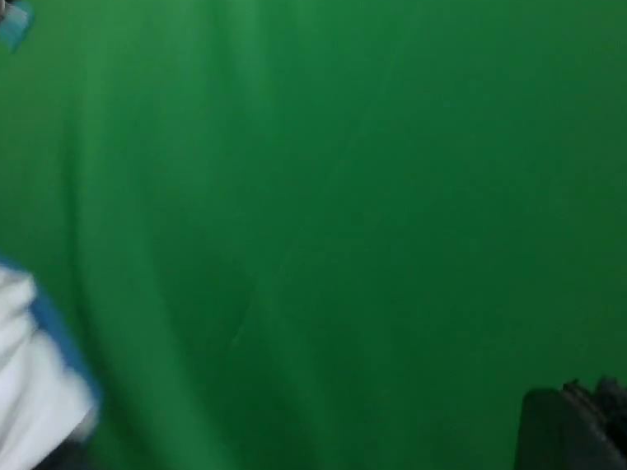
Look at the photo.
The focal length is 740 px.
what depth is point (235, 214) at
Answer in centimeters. 67 cm
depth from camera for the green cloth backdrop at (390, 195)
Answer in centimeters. 66 cm
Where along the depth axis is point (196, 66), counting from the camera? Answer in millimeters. 674 mm
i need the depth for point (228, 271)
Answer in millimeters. 677 mm
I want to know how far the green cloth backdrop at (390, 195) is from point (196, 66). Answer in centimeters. 21 cm
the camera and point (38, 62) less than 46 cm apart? no
